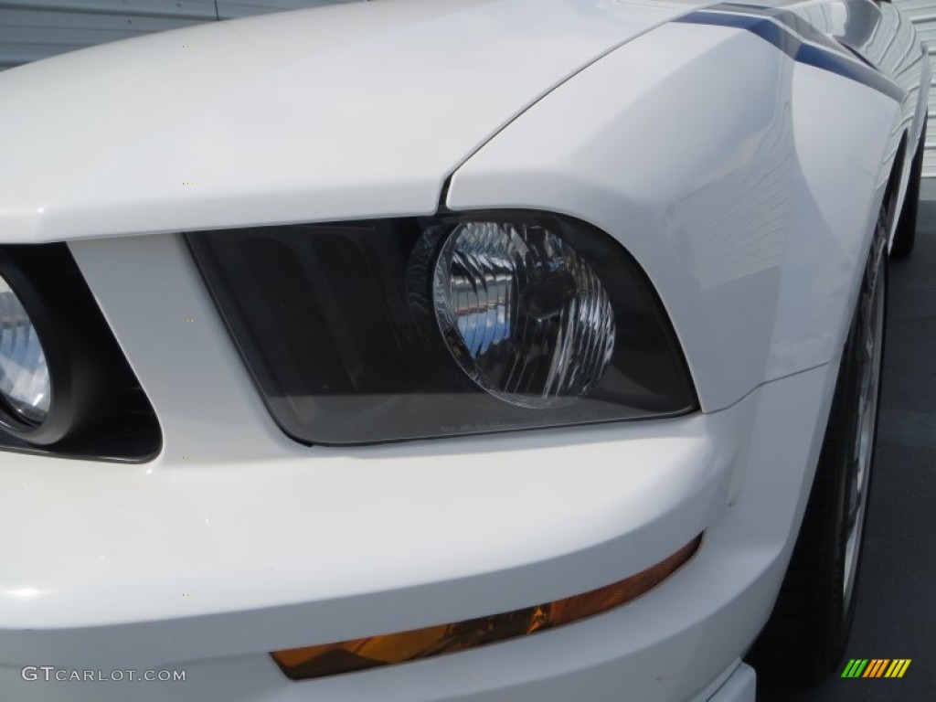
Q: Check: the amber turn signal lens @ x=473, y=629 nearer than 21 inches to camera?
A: No
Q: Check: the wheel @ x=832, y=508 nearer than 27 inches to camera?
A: No
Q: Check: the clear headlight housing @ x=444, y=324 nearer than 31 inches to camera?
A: No
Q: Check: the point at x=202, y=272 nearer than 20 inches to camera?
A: No
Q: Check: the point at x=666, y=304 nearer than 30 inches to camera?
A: No
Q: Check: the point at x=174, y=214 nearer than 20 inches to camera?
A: No
